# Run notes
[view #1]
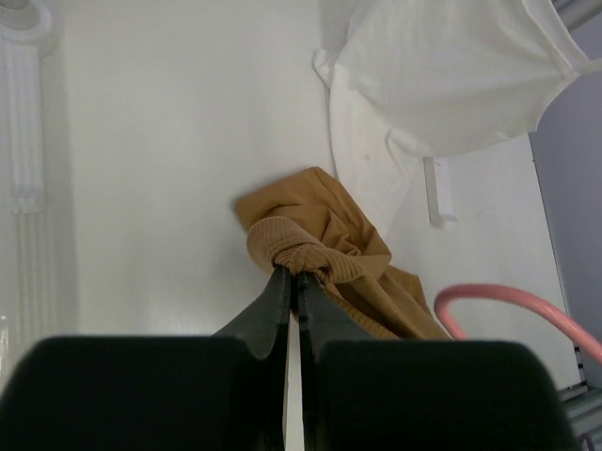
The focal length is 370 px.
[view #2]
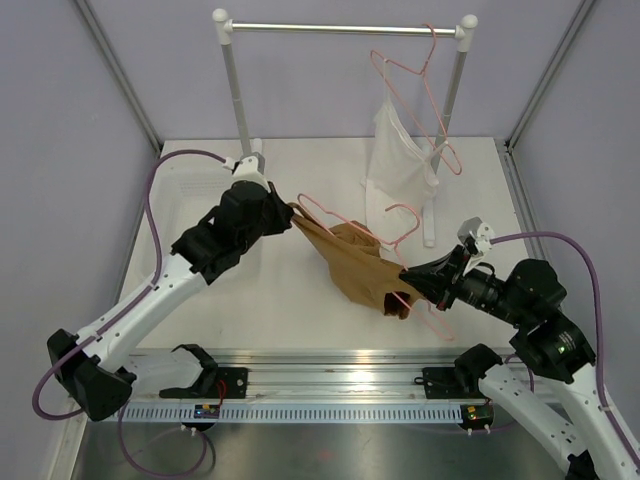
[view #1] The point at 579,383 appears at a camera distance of 63.2cm.
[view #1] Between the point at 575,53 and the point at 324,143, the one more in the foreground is the point at 575,53.
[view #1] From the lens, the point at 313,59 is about 49.7cm away.
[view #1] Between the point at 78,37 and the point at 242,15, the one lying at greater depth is the point at 242,15.
